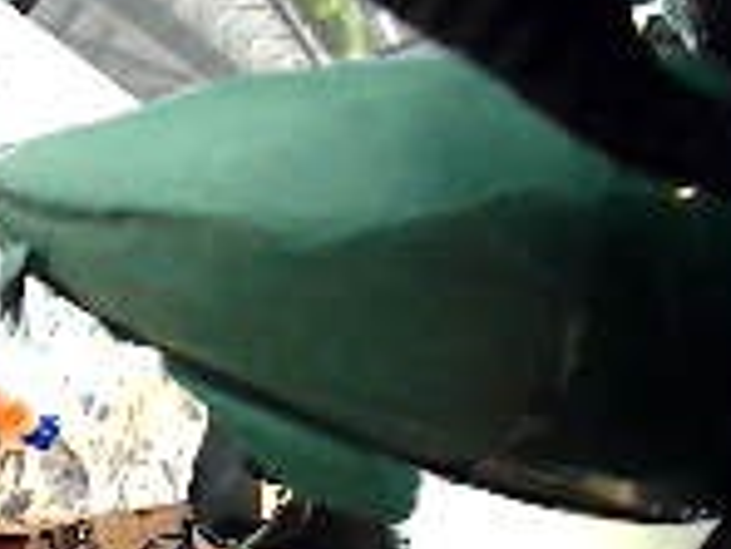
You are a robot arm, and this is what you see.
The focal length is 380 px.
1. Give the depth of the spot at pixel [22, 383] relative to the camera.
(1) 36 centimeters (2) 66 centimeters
(1) 36 centimeters
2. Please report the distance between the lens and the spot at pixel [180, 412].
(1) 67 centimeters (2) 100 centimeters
(1) 67 centimeters
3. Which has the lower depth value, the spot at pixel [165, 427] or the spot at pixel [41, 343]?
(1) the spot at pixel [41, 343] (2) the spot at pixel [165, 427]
(1) the spot at pixel [41, 343]
